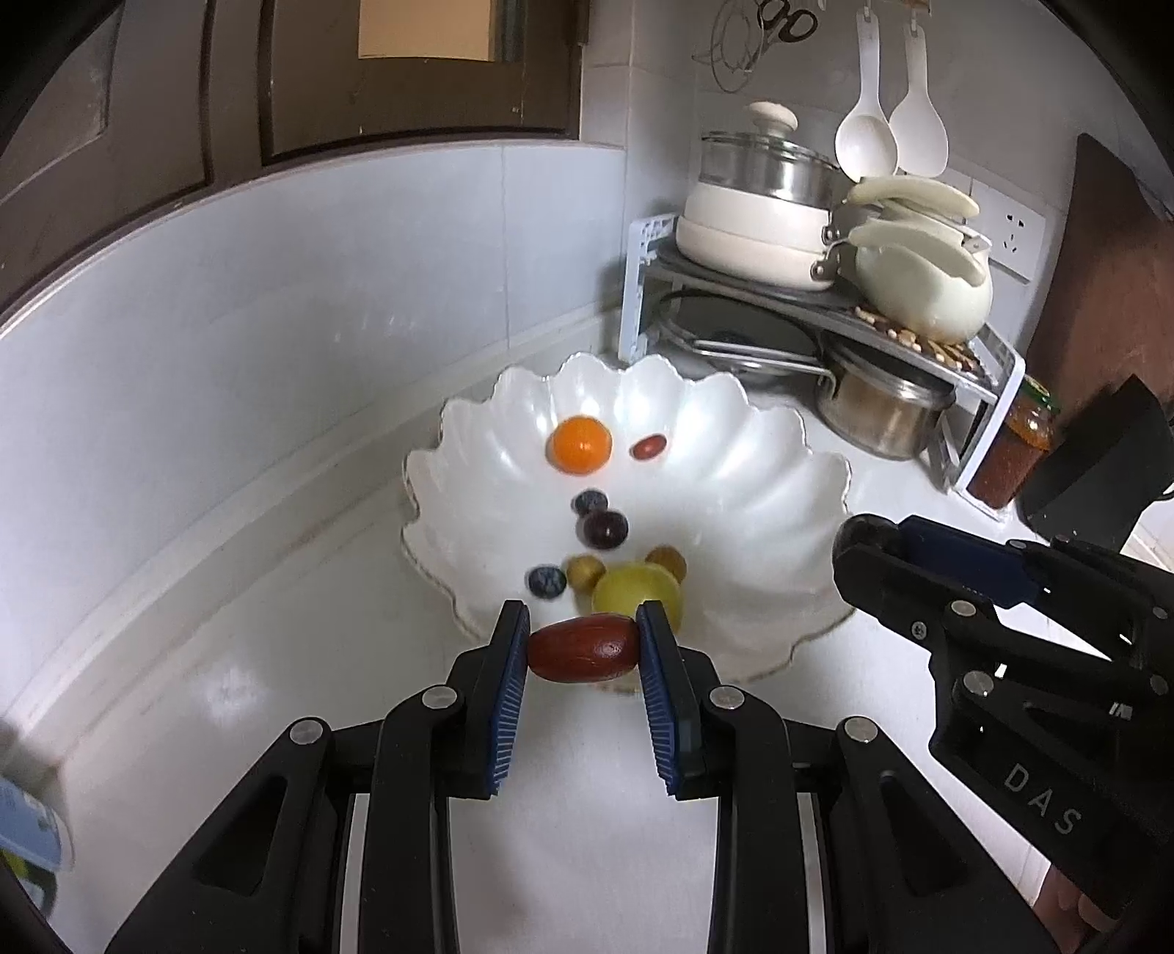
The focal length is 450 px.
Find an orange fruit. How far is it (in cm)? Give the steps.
Position in the image: (580, 442)
Opposite edges: (549, 445), (611, 445)
Size in pixels = 611 - 549 = 62 px
True size ≈ 4.6 cm
Depth = focal length * true size / size in pixels = 450 * 4.6 / 62 = 33.4 cm
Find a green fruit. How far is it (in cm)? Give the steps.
Position in the image: (629, 584)
Opposite edges: (599, 581), (682, 602)
Size in pixels = sqrt((682 - 599)^2 + (602 - 581)^2) = 86 px
True size ≈ 4.4 cm
Depth = focal length * true size / size in pixels = 450 * 4.4 / 86 = 23.0 cm
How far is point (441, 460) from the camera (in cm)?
27.4
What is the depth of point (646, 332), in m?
0.472
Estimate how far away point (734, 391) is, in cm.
33.9
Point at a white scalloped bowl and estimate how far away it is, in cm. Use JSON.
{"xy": [739, 492], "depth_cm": 32.6}
